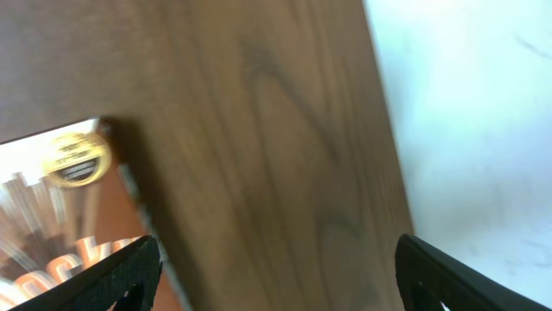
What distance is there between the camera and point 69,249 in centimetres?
12.9

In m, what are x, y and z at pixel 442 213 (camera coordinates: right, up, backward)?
(0.162, -0.057, -0.267)

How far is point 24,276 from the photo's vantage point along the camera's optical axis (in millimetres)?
123

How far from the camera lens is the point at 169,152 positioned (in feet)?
0.542

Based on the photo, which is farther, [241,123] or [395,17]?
[395,17]

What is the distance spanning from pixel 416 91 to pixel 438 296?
205 millimetres

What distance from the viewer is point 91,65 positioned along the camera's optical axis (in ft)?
0.469

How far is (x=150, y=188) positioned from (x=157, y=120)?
40 mm

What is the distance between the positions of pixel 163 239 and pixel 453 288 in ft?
0.501

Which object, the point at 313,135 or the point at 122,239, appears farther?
the point at 313,135

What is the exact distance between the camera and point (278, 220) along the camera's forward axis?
0.204m

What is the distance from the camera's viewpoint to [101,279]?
0.213ft

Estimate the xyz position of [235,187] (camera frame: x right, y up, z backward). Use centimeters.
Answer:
(-2.5, -2.2, -18.6)

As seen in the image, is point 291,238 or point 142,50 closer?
point 142,50

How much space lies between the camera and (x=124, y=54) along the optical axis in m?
0.149

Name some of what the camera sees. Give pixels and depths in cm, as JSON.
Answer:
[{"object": "brown packet", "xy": [52, 217], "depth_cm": 12.5}]

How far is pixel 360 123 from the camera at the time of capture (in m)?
0.227
